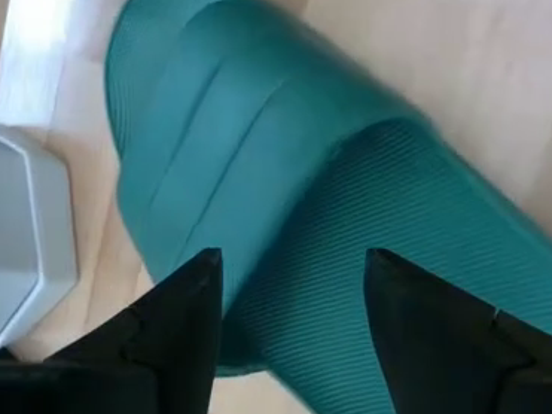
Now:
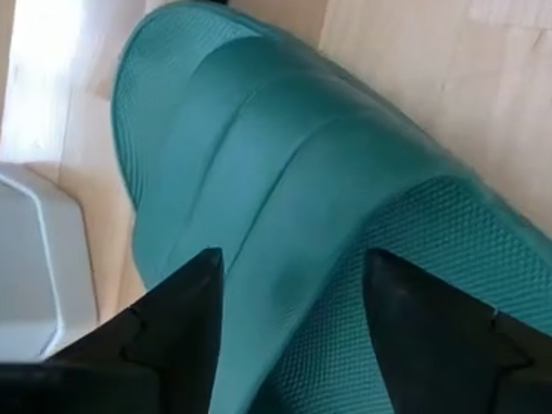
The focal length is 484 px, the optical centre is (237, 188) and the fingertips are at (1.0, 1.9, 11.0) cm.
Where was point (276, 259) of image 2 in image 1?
[246, 198]
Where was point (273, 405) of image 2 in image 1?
[238, 337]
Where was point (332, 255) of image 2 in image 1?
[301, 188]
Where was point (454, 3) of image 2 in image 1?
out of view
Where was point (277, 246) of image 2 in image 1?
[248, 187]
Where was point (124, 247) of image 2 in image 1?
[108, 201]
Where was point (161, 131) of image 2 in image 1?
[151, 90]
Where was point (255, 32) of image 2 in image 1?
out of view
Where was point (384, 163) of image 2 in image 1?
[344, 105]
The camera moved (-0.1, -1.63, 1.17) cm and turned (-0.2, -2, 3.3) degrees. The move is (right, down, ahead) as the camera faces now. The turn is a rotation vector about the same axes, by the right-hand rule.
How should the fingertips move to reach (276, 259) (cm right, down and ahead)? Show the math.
Match in image 1: (246, 198)
Lens distortion: small
Without the rotation = (246, 198) rotated by (0.2, 2, -3.3) degrees = (263, 195)
Disparity in y = 195 − 259 = -64 px
Pixels from centre = 195 − 188 = 7 px
Depth = (focal length × move down − pixels from centre × move ahead) ÷ disparity = (484 × (-1.63) − 7 × 1.17) ÷ (-64) = (-788.92 − 8.19) ÷ (-64) = -797.11 ÷ (-64) = 12.5 cm
Right of the camera = (x − centre x) × depth ÷ focal length = (276 − 237) × 12.5 ÷ 484 = 1.0 cm
Down from the camera = (y − centre y) × depth ÷ focal length = (259 − 188) × 12.5 ÷ 484 = 1.8 cm
From the fingertips = (right, down, depth) − fingertips = (1.0, 1.8, 12.5) − (1.0, 1.9, 11.0) = (0.0, -0.1, 1.5) cm
If I closed now, would that point be between the fingertips? maybe
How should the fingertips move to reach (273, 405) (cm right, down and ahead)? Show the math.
Match in image 1: (238, 337)
Lens distortion: small
Without the rotation = (238, 337) rotated by (0.2, 2, -3.3) degrees = (263, 335)
Disparity in y = 335 − 405 = -70 px
Pixels from centre = 335 − 188 = 147 px
Depth = (focal length × move down − pixels from centre × move ahead) ÷ disparity = (484 × (-1.63) − 147 × 1.17) ÷ (-70) = (-788.92 − 171.99) ÷ (-70) = -960.91 ÷ (-70) = 13.7 cm
Right of the camera = (x − centre x) × depth ÷ focal length = (273 − 237) × 13.7 ÷ 484 = 1.0 cm
Down from the camera = (y − centre y) × depth ÷ focal length = (405 − 188) × 13.7 ÷ 484 = 6.1 cm
From the fingertips = (right, down, depth) − fingertips = (1.0, 6.1, 13.7) − (1.0, 1.9, 11.0) = (0.0, 4.2, 2.7) cm
If I closed now, would that point be between the fingertips? no
